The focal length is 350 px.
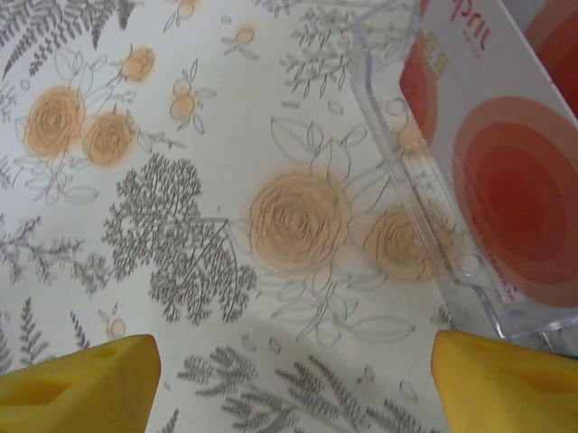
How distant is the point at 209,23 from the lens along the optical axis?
0.542ft

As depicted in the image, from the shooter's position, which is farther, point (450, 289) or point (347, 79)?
point (347, 79)

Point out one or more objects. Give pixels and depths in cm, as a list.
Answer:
- credit cards [510, 190]: 9.1 cm

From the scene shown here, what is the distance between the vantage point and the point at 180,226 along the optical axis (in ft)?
0.49

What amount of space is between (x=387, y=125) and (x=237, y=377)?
0.11 meters

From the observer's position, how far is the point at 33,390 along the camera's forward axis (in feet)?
0.23

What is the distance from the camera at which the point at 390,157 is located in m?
0.13

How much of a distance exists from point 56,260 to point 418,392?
168 mm

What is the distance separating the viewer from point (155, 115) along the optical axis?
0.17m

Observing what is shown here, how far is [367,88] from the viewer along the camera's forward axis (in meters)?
0.14

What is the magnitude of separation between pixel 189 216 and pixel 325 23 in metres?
0.10

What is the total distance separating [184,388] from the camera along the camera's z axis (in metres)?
0.14

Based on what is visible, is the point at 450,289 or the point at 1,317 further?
the point at 1,317

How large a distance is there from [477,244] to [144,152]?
0.14 meters

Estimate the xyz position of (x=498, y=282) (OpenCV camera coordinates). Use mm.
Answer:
(65, 21, 110)

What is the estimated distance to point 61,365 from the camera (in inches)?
2.91

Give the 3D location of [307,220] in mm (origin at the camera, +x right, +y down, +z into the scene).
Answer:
(6, 2, 134)

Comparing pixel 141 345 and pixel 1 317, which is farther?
pixel 1 317
